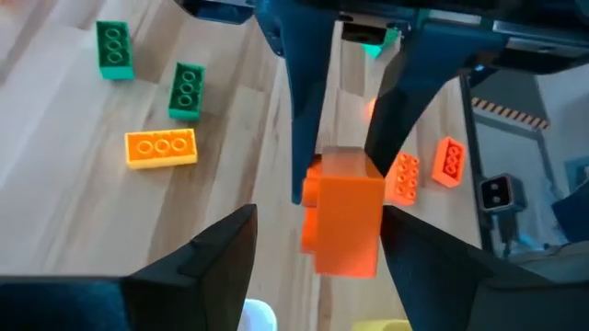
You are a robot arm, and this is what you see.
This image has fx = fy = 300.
If you covered the left half of this photo with your hand, would most of the orange-yellow block at x=158, y=148 still be visible? no
In a coordinate system for this image where y increases upward, would the green block at x=113, y=39 get a lower y value than the orange-yellow block at x=158, y=148? no
